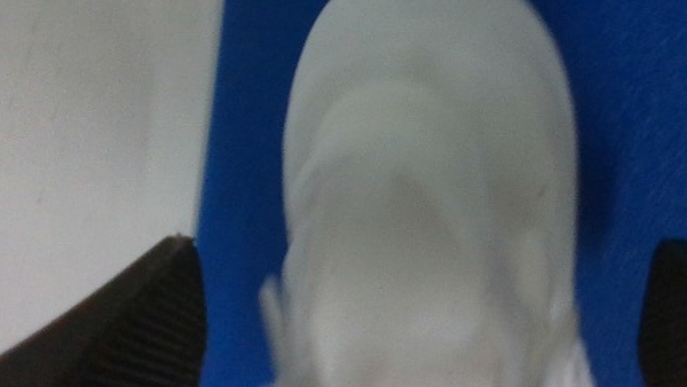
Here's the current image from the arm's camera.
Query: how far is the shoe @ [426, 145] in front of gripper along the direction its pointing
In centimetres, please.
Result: 0.8cm
